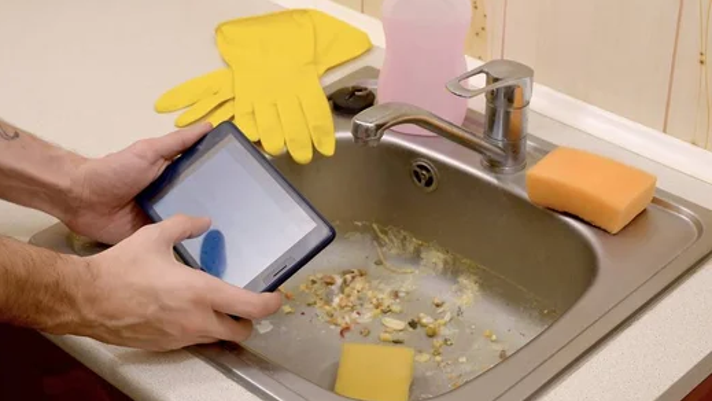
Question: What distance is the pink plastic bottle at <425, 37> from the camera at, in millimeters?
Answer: about 1788 millimeters

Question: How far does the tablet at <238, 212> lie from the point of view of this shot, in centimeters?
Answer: about 168.5 centimeters

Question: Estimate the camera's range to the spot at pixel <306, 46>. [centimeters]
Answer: about 196.7 centimeters

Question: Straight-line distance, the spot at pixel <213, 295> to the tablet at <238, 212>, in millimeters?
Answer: about 144 millimeters

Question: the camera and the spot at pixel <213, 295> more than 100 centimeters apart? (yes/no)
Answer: yes

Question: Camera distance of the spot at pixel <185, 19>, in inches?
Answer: about 82.3 inches

